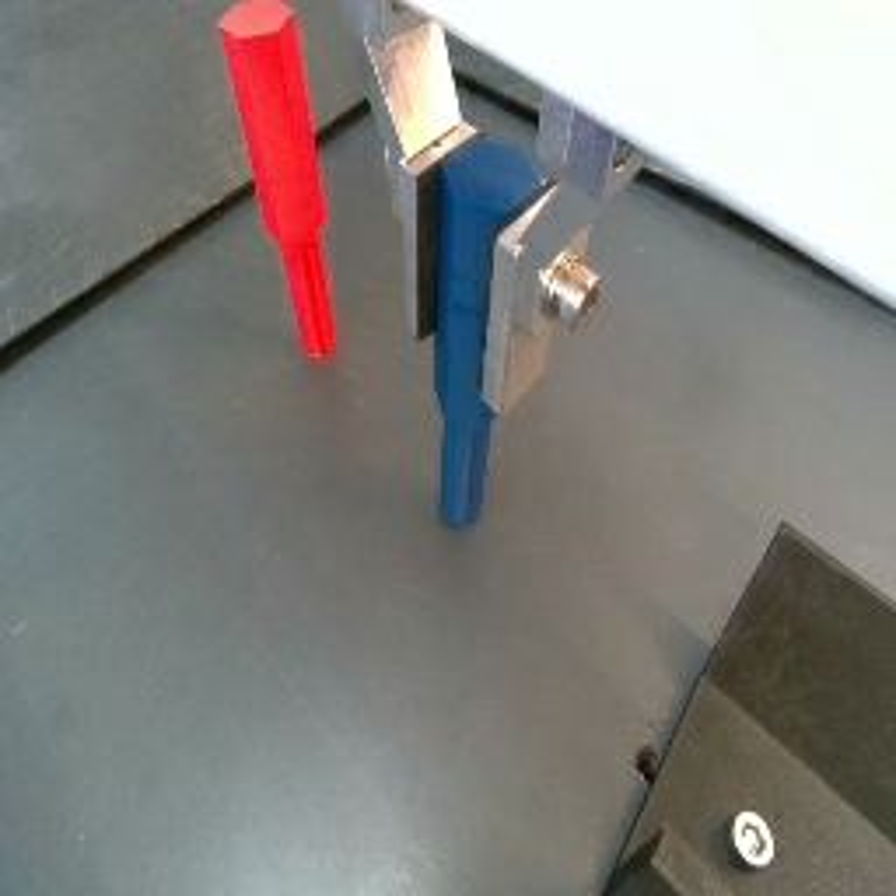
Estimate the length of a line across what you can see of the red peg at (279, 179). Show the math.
Actual size ≈ 2.0 cm
Edge pixels: (257, 185), (315, 172)
Size in pixels = √((315 − 257)² + (185 − 172)²) = 59 px
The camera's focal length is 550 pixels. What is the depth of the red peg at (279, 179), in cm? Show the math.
Distance from the camera = focal length × actual size / size in pixels = 550 × 2.0 / 59 = 18.6 cm
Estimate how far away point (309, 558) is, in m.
0.190
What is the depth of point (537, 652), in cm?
17.3
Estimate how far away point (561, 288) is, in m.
0.120
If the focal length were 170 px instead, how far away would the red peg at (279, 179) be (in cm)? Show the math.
Distance from the camera = focal length × actual size / size in pixels = 170 × 2.0 / 59 = 5.8 cm
